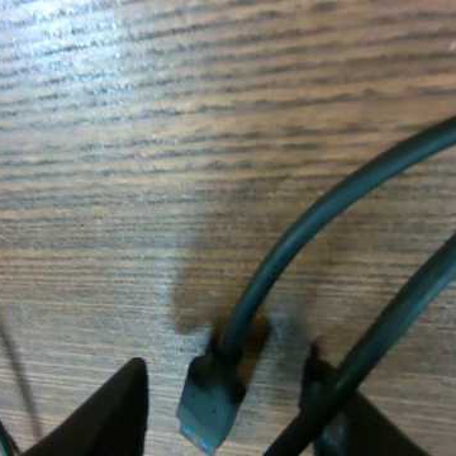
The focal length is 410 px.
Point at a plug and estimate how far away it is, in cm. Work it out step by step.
Pixel: (214, 390)
Opposite edges: (182, 390), (237, 412)
Apparent size = sqrt((237 - 182)^2 + (412 - 390)^2) = 59 px
True size ≈ 1.4 cm
Distance from the camera = focal length * true size / apparent size = 410 * 1.4 / 59 = 9.7 cm
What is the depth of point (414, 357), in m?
0.090
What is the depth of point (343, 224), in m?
0.080
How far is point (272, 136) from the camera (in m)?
0.076
